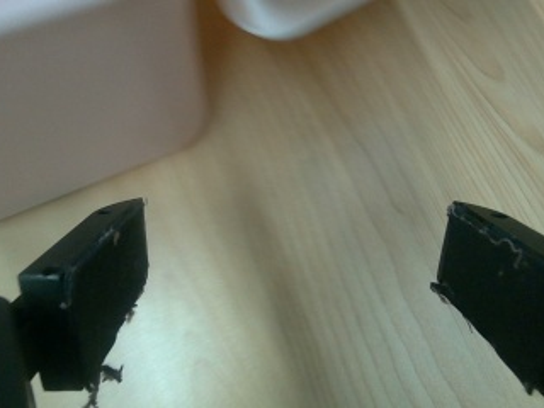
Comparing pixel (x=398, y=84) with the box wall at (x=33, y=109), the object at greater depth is pixel (x=398, y=84).
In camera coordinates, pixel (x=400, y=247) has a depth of 20 cm.
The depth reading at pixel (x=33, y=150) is 14 cm.
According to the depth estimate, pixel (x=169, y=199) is 19 cm from the camera.
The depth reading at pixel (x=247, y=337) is 18 cm.
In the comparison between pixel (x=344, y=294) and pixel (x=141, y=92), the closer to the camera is pixel (x=141, y=92).
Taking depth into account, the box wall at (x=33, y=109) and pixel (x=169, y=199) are 9 cm apart.
